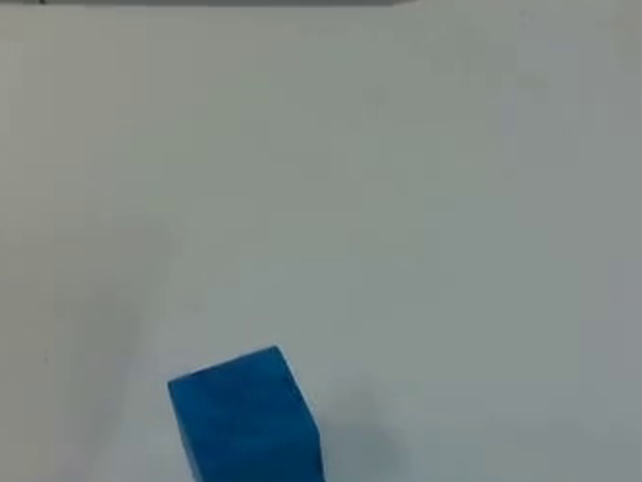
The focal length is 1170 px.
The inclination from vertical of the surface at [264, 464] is 0°.
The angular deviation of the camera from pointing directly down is 47°.
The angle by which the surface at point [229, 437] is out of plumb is 88°.
